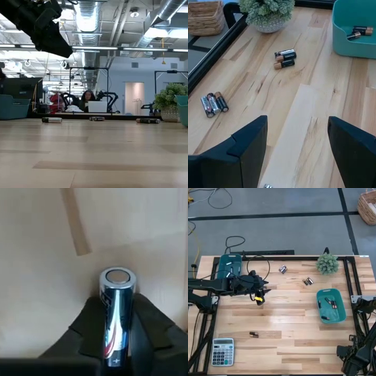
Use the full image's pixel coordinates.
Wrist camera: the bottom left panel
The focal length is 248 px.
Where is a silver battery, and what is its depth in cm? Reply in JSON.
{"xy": [116, 292], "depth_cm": 9.2}
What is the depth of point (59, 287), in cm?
10.6
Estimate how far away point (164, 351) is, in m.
0.06
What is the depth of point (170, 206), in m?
0.09
